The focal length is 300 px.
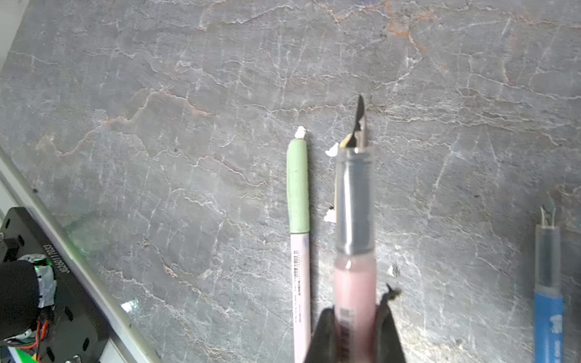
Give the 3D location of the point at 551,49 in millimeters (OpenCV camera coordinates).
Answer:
(138, -66, 133)

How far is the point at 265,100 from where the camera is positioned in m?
0.24

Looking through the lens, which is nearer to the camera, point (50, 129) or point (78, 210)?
point (78, 210)

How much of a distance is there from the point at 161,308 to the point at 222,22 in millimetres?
227

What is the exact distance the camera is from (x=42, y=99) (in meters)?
0.42

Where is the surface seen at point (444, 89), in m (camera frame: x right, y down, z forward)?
(0.091, -0.051, 0.164)

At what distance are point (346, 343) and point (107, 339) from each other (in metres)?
0.29

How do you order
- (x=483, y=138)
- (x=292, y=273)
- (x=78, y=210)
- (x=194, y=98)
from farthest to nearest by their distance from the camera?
1. (x=78, y=210)
2. (x=194, y=98)
3. (x=292, y=273)
4. (x=483, y=138)

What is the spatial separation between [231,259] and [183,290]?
2.09 inches

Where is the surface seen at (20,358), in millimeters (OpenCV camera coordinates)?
(-255, 159, 377)

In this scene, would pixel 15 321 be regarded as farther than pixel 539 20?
Yes

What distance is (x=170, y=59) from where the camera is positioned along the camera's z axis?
0.30 metres

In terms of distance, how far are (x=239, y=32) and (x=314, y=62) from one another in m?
0.08

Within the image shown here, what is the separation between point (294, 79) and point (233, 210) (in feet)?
0.34

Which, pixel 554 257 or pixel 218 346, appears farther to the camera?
pixel 218 346

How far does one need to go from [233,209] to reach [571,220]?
8.48 inches

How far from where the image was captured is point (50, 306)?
33.9cm

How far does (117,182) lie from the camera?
1.076 ft

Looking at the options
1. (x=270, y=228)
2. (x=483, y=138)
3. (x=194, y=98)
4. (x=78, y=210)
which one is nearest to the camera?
(x=483, y=138)

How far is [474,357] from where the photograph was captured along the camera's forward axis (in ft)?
0.50

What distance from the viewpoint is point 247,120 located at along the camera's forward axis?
0.806 feet

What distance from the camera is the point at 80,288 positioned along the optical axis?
0.33m

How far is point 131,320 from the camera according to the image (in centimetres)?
30.3
